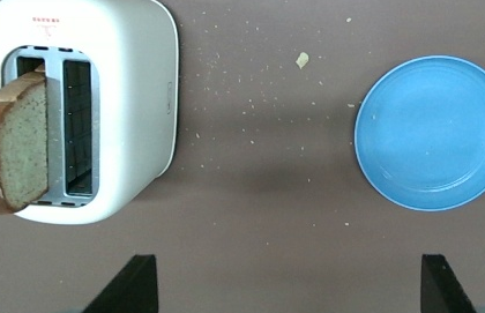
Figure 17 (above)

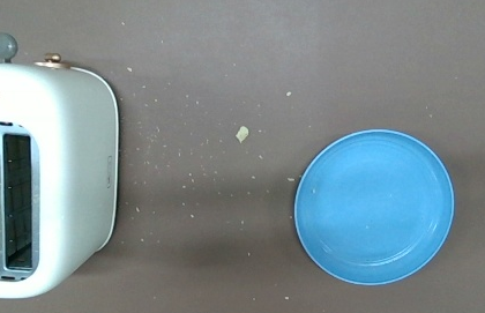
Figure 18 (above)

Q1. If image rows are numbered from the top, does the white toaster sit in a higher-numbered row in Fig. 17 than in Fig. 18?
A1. No.

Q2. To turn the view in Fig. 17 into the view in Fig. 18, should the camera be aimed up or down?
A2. Up.

